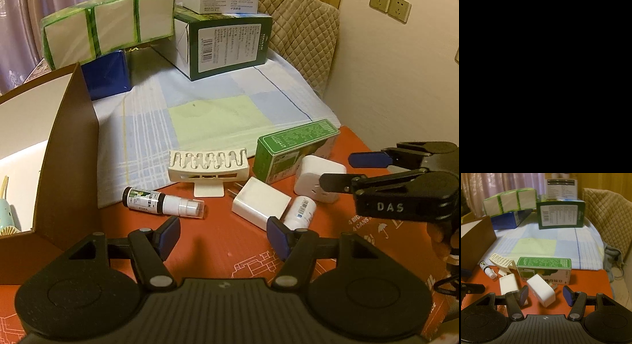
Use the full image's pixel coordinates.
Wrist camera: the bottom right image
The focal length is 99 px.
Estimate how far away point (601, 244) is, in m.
0.341
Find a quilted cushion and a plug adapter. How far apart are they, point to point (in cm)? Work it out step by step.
Quilted cushion: pixel (610, 216), depth ≈ 45.0 cm
Plug adapter: pixel (541, 289), depth ≈ 16.9 cm
Gap in the image plane ≈ 52.0 cm
Depth gap = 45.0 - 16.9 = 28.1 cm
Total distance = √(gap in the image plane² + depth gap²) = √(52.0² + 28.1²) = 59.1 cm
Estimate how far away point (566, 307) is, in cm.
18.7
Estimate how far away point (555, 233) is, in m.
0.388
